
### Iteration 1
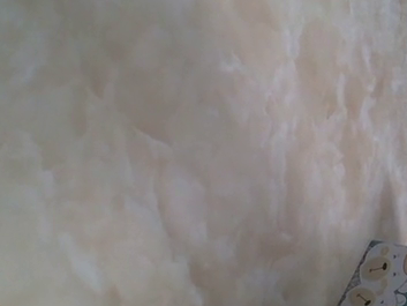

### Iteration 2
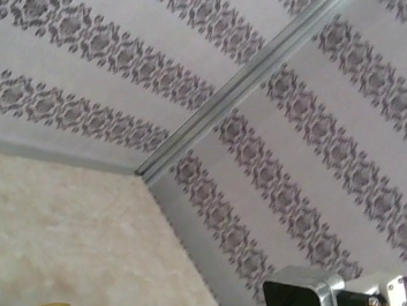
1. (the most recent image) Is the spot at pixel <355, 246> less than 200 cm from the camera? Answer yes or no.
Yes

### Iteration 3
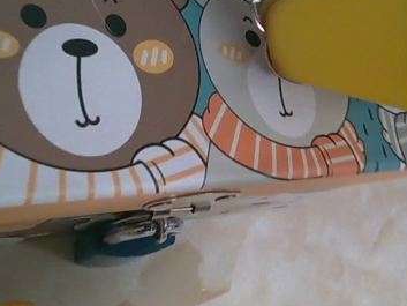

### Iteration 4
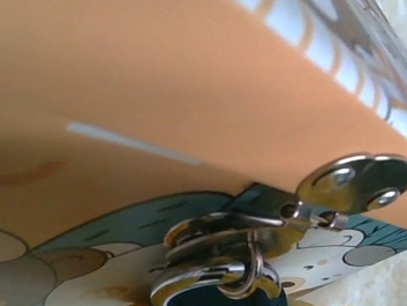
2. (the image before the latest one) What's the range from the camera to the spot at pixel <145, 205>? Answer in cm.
9.2 cm
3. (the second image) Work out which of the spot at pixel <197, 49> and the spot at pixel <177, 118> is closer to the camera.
The spot at pixel <197, 49>

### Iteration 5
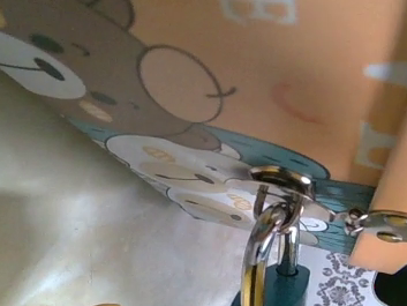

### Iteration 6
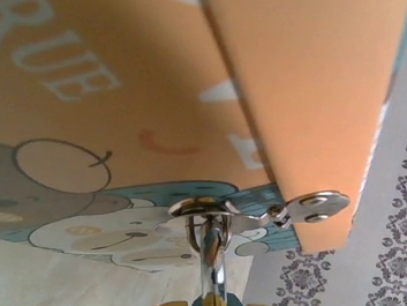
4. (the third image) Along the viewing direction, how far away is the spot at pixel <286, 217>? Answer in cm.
18.8 cm
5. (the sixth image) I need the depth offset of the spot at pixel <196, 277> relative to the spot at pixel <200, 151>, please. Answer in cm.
34.8 cm
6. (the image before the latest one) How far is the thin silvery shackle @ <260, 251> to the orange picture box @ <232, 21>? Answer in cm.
5.1 cm
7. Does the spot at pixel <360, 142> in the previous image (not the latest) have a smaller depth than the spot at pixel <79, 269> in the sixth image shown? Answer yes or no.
Yes
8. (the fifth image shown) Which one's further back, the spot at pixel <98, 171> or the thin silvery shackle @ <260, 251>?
The spot at pixel <98, 171>
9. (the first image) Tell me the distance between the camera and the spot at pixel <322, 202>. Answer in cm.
32.4 cm
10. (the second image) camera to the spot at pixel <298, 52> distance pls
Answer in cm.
89.8 cm
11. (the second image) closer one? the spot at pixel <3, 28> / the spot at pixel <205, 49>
The spot at pixel <3, 28>
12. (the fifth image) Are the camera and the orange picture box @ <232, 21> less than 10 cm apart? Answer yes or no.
Yes
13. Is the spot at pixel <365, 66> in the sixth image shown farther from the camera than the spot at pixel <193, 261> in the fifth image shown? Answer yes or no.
No
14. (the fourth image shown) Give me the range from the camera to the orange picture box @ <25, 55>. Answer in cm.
3.5 cm
